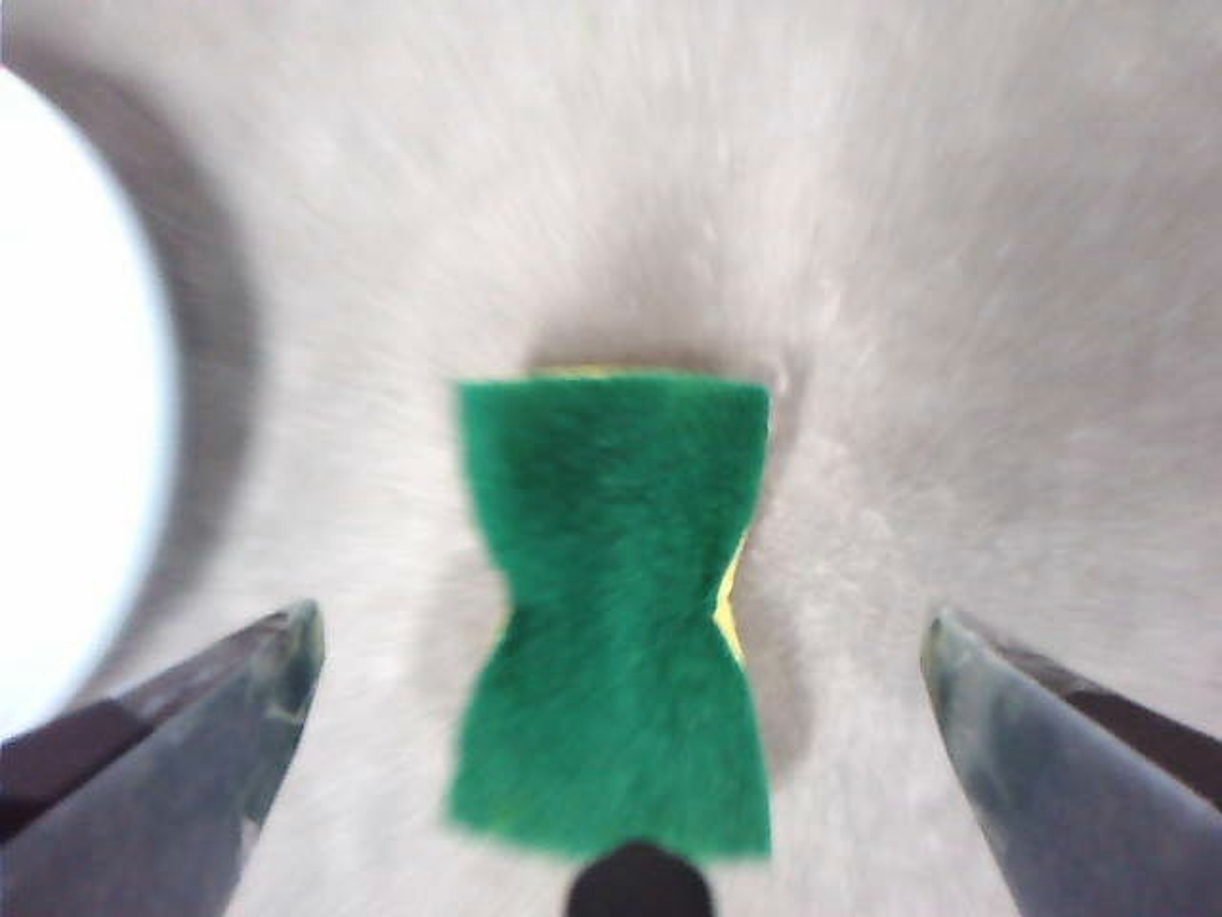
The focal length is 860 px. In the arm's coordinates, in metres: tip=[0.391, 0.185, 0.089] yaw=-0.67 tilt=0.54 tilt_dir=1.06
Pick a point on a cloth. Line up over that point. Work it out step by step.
Cloth: at (613, 614)
Where the gripper would land: (642, 617)
Gap right in the picture ≈ -0.006 m
Gap up in the picture ≈ 0.001 m
Picture right, in the arm's axes = (cos(yaw), sin(yaw)) = (cos(-0.67), sin(-0.67)) = (0.784, -0.621)
Picture up, in the arm's axes = (-sin(yaw), cos(yaw)) = (0.621, 0.784)
Move = gap right * picture right + gap up * picture up = -0.006 * (0.784, -0.621) + 0.001 * (0.621, 0.784) = (-0.004, 0.005) m
Goal = tip + move = (0.391, 0.185) + (-0.004, 0.005) = (0.387, 0.190) m
Length of the move = sqrt((-0.004)^2 + 0.005^2) = 0.006 m
Lined up before the move (within 0.02 m)? 0.006 < 0.02, so yes
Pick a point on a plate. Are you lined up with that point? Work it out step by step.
Plate: at (65, 400)
Where the gripper would land: (642, 617)
Gap right in the picture ≈ -0.149 m
Gap up in the picture ≈ 0.051 m
Picture right, in the arm's axes = (cos(yaw), sin(yaw)) = (cos(-0.67), sin(-0.67)) = (0.784, -0.621)
Picture up, in the arm's axes = (-sin(yaw), cos(yaw)) = (0.621, 0.784)
Move = gap right * picture right + gap up * picture up = -0.149 * (0.784, -0.621) + 0.051 * (0.621, 0.784) = (-0.085, 0.133) m
Goal = tip + move = (0.391, 0.185) + (-0.085, 0.133) = (0.306, 0.318) m
Length of the move = sqrt((-0.085)^2 + 0.133^2) = 0.158 m
Lined up (within 0.02 m)? 0.158 >= 0.02, so no
